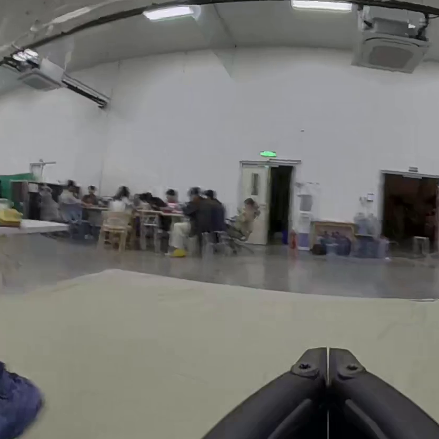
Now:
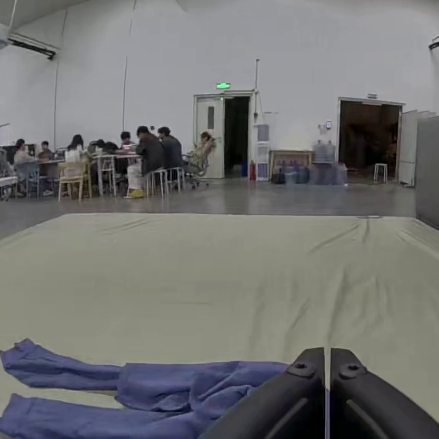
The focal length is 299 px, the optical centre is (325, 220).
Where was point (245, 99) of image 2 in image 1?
[288, 168]
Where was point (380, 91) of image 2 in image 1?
[421, 164]
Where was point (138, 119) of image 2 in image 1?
[185, 179]
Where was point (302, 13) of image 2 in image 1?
[345, 86]
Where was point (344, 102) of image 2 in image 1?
[386, 175]
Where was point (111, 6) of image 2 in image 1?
[163, 65]
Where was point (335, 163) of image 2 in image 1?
[376, 237]
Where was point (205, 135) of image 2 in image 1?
[249, 201]
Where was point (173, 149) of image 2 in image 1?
[218, 213]
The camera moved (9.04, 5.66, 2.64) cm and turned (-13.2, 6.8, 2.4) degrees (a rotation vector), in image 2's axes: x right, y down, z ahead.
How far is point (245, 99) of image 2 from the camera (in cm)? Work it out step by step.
Match in image 1: (288, 168)
Lens distortion: too large to triangulate
Depth ≈ 670.8 cm
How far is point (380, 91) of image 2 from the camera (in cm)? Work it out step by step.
Match in image 1: (421, 164)
Lens distortion: too large to triangulate
Depth ≈ 697.4 cm
